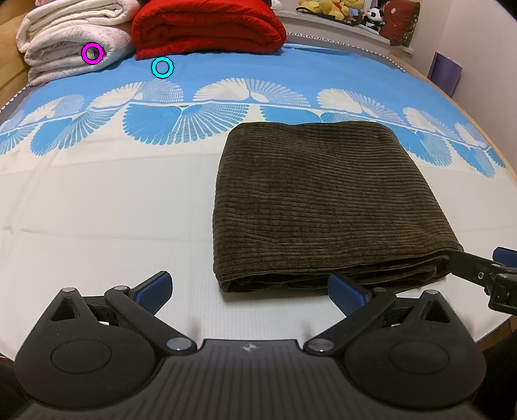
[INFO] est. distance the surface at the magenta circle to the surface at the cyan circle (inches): 13.8
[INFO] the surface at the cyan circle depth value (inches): 25.9
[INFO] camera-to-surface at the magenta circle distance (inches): 24.4
